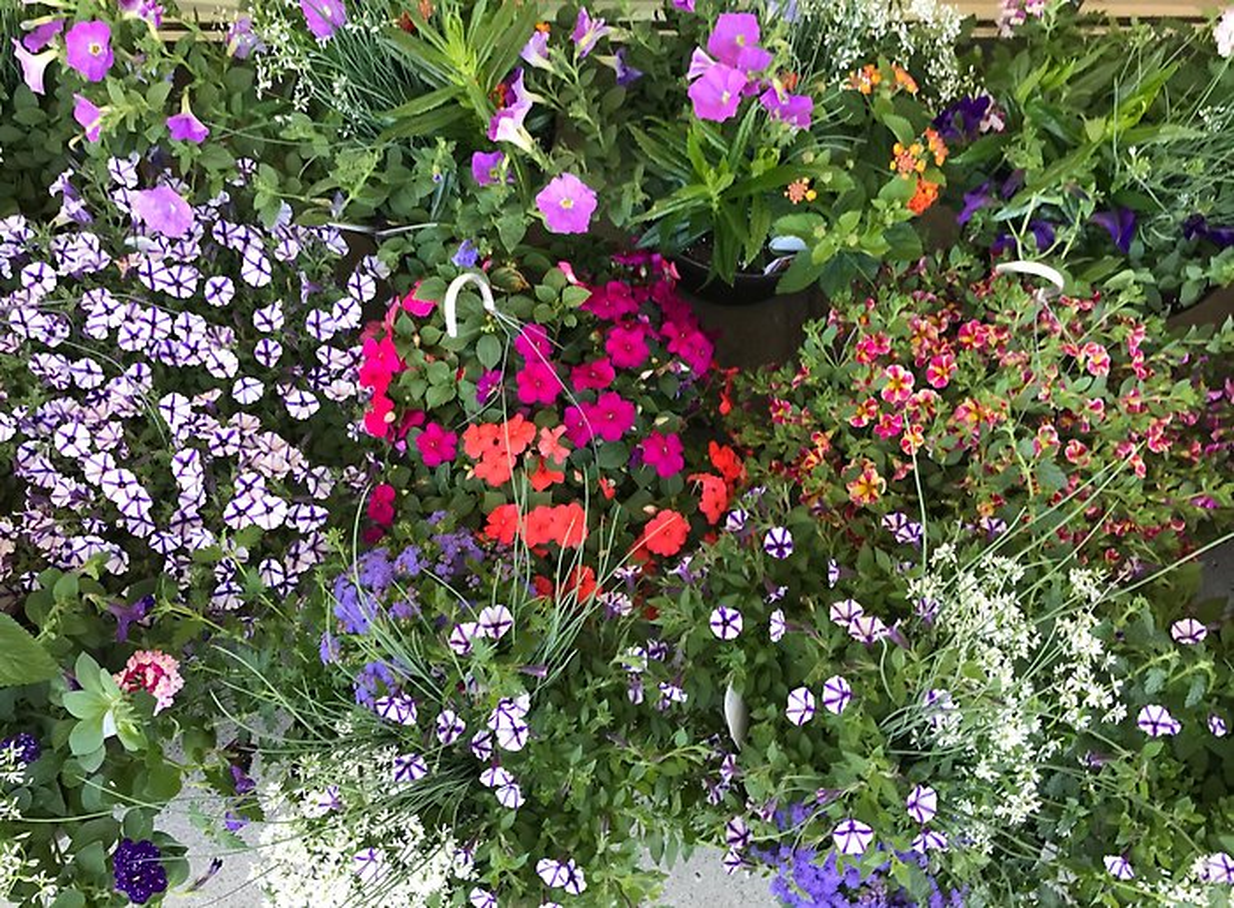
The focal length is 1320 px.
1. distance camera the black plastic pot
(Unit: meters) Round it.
approximately 1.5 m
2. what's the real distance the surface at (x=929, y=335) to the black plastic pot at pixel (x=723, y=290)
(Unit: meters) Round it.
approximately 0.3 m
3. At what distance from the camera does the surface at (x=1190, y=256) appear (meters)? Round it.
approximately 1.2 m
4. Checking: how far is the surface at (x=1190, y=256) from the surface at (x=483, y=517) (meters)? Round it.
approximately 0.7 m
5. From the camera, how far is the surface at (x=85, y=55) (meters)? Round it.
approximately 1.1 m
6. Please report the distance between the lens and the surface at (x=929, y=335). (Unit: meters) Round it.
approximately 1.2 m
